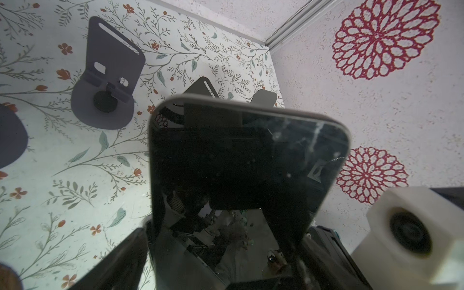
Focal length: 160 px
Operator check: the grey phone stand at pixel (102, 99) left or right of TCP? Left.
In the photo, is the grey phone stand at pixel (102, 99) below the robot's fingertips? No.
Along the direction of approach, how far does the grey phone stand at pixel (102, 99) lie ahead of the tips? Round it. About 19 centimeters.
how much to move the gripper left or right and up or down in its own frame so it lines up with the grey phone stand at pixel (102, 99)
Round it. Left 18 centimeters and up 3 centimeters.
